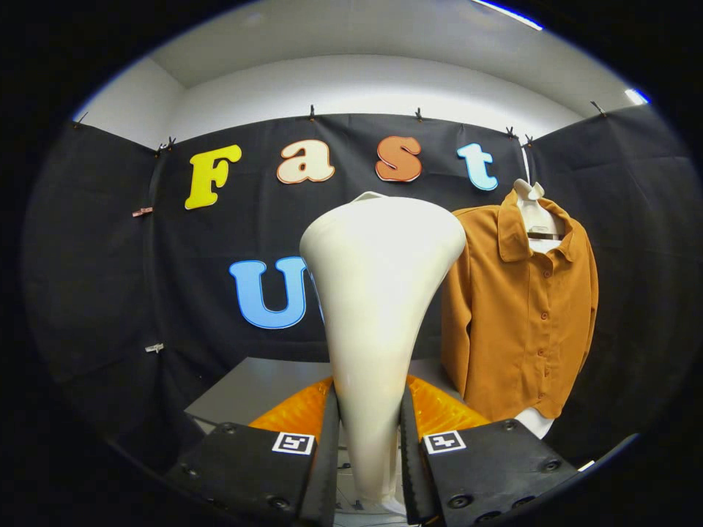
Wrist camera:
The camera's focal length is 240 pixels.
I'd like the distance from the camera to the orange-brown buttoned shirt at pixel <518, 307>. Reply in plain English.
From the viewpoint of this photo, the orange-brown buttoned shirt at pixel <518, 307> is 0.373m away.

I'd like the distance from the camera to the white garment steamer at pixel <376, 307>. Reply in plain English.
From the viewpoint of this photo, the white garment steamer at pixel <376, 307> is 0.110m away.

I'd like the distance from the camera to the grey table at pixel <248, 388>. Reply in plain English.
From the viewpoint of this photo, the grey table at pixel <248, 388> is 0.439m away.

